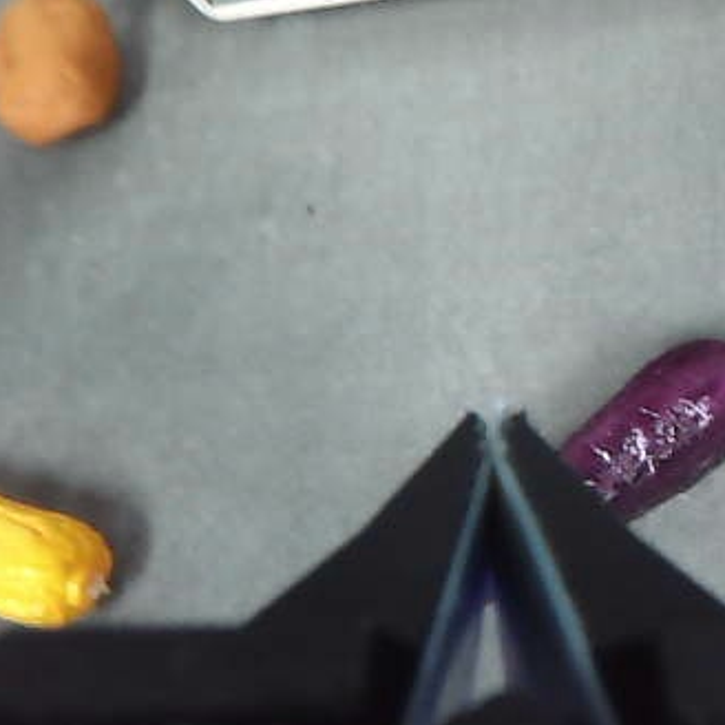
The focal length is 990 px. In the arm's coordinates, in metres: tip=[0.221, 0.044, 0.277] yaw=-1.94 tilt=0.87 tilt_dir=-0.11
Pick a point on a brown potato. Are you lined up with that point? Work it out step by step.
Brown potato: at (49, 58)
Spot straight below the gripper: (700, 627)
Error right in the picture ≈ -0.295 m
Error up in the picture ≈ 0.266 m
Picture right, in the arm's axes = (cos(yaw), sin(yaw)) = (cos(-1.94), sin(-1.94)) = (-0.361, -0.933)
Picture up, in the arm's axes = (-sin(yaw), cos(yaw)) = (0.933, -0.361)
Move = error right · picture right + error up · picture up = -0.295 · (-0.361, -0.933) + 0.266 · (0.933, -0.361) = (0.355, 0.179) m
Goal = tip + move = (0.221, 0.044) + (0.355, 0.179) = (0.576, 0.223) m
Distance to move = √(0.355² + 0.179²) = 0.398 m
Lined up (within 0.02 m)? 0.398 ≥ 0.02, so no
